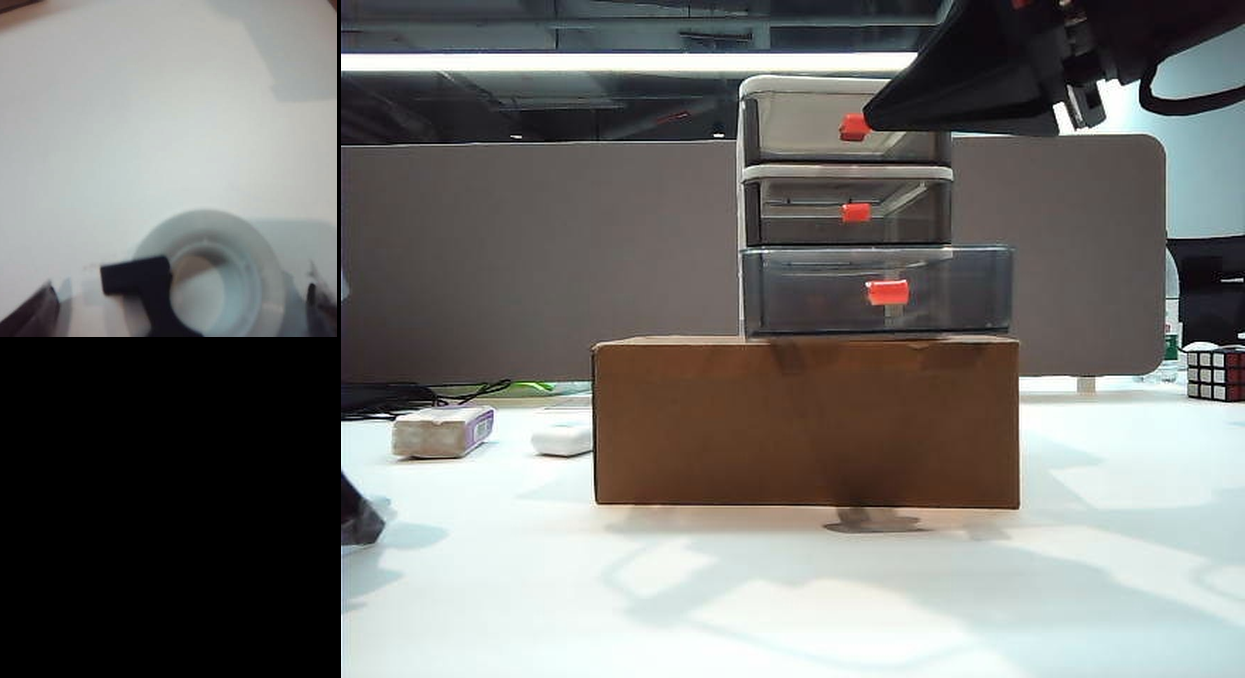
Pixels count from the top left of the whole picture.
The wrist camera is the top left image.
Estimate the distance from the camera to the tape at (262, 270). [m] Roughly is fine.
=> roughly 0.10 m
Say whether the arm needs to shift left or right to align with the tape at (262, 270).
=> right
